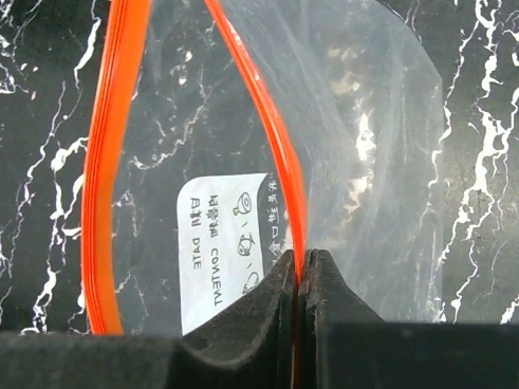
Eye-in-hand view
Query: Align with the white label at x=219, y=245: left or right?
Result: left
